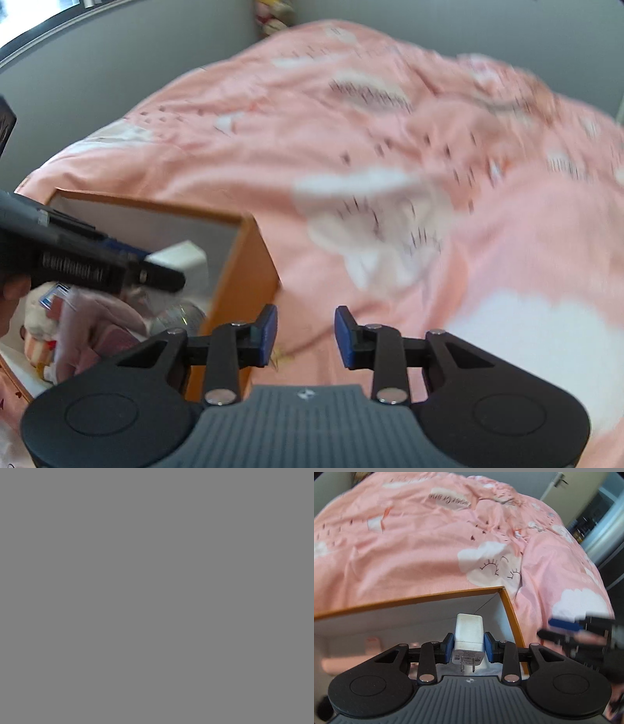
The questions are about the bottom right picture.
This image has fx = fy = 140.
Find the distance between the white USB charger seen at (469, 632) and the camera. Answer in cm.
13.5 centimeters
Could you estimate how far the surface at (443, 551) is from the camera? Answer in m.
0.279 meters
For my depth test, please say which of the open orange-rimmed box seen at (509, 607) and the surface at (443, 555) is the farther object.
the surface at (443, 555)
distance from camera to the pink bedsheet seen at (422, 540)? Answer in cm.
27.1 centimeters
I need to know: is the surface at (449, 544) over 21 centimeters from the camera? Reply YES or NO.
YES
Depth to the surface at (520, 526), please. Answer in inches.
20.5 inches
